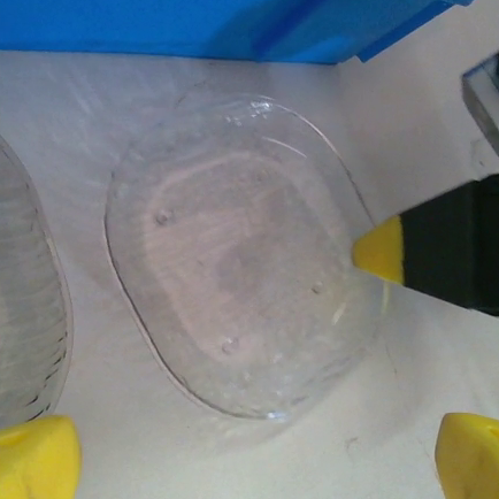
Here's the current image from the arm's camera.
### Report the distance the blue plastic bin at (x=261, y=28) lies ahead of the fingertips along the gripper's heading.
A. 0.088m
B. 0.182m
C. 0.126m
B

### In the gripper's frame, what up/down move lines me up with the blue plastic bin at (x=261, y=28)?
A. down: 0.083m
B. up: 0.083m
B

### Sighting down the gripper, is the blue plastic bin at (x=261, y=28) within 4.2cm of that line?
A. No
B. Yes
A

